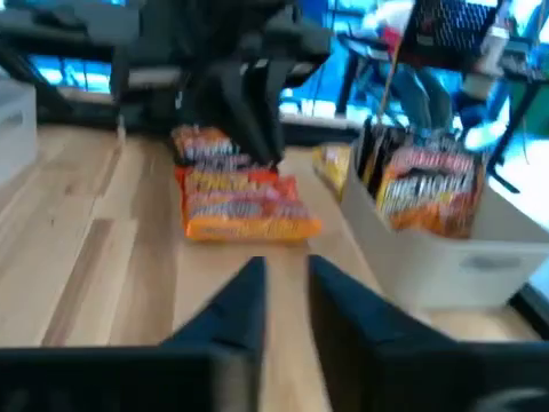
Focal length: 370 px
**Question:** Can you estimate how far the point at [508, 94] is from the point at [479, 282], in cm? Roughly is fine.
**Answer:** About 398 centimeters apart.

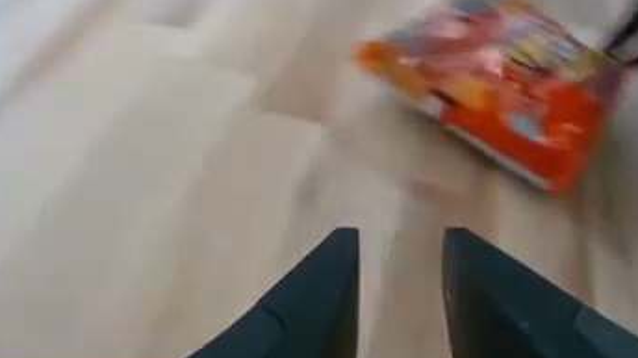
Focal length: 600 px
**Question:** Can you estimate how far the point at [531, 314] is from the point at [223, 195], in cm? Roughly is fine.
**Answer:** About 20 centimeters apart.

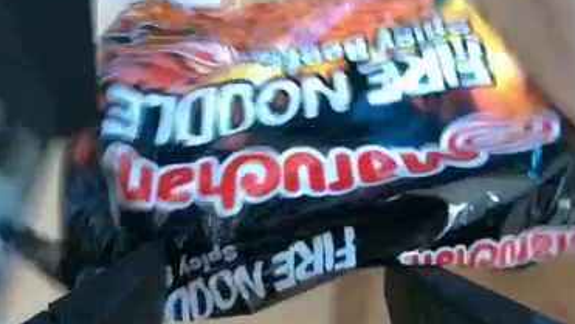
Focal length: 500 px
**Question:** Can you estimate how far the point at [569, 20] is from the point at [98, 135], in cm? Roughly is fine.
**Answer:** About 15 centimeters apart.

